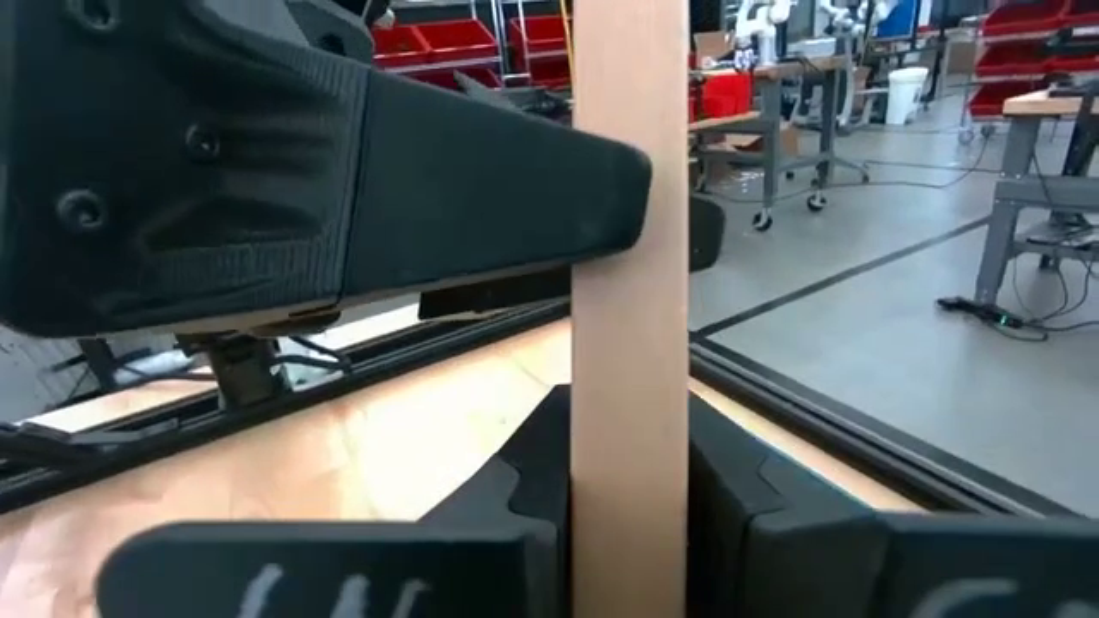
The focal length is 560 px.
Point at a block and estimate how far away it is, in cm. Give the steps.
Location: (631, 258)
Edge pixels: (572, 309), (687, 309)
Span in the image = 687 - 572 = 115 px
Real span: about 1.4 cm
Depth = focal length * real span / span in the image = 560 * 1.4 / 115 = 6.8 cm
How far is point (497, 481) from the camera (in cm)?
6.6
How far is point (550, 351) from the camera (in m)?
0.59
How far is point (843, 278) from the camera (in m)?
2.70
